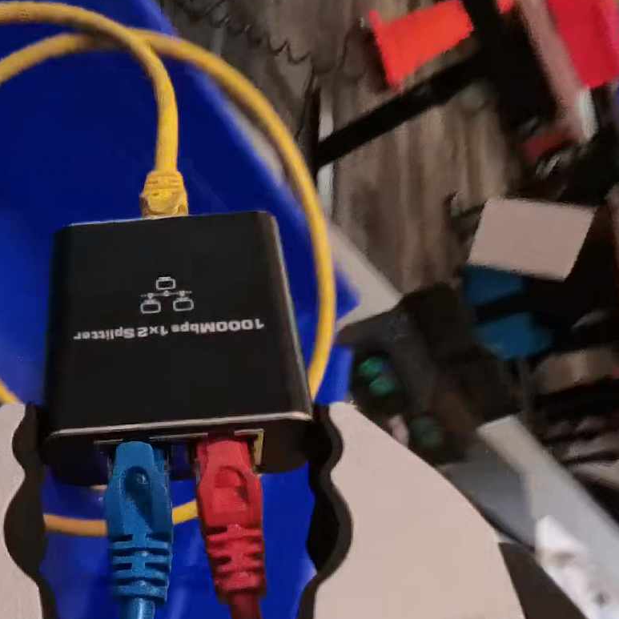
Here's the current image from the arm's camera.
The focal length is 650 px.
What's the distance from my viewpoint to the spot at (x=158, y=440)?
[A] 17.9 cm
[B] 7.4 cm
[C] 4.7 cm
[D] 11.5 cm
[D]
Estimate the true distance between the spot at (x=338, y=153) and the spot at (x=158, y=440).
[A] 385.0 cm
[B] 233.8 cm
[B]
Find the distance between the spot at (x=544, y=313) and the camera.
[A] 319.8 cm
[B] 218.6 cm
[A]
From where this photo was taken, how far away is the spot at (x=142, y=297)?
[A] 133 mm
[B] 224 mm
[A]
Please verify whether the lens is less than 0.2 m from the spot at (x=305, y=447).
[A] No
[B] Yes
[B]
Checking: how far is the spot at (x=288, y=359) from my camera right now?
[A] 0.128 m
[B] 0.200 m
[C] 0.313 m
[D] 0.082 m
[A]
